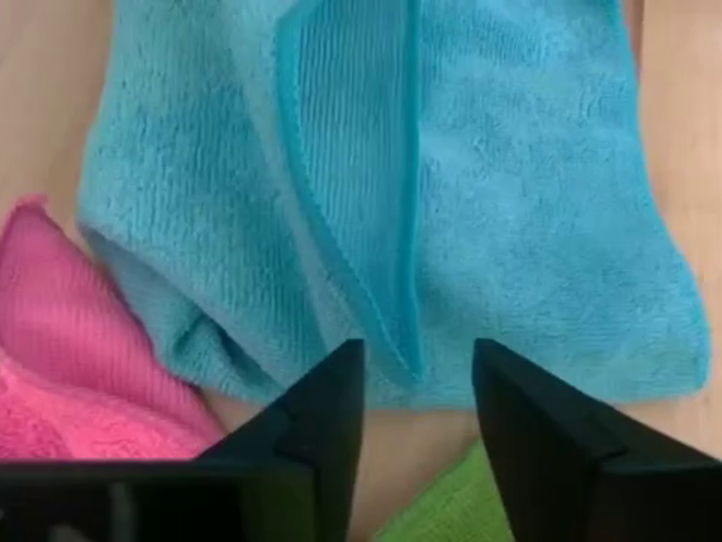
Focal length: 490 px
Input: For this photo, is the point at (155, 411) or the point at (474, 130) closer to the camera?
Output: point at (155, 411)
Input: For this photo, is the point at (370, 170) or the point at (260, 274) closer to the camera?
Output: point at (260, 274)
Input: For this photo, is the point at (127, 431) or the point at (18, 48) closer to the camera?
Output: point at (127, 431)
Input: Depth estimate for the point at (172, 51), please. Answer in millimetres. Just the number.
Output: 144
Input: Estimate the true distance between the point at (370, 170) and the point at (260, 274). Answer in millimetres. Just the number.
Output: 52
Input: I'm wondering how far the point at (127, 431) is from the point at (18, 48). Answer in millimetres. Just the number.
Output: 149
